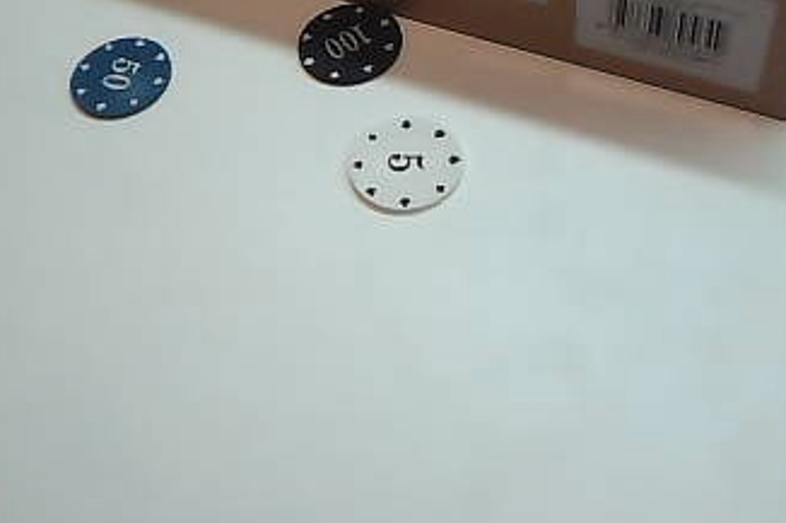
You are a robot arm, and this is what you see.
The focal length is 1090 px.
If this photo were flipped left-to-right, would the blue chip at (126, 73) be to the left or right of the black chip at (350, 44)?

Right

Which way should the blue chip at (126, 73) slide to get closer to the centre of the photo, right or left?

Right

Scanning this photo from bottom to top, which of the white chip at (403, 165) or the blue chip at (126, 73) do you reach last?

The blue chip

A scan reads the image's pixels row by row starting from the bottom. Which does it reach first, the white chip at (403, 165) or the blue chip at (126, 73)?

The white chip

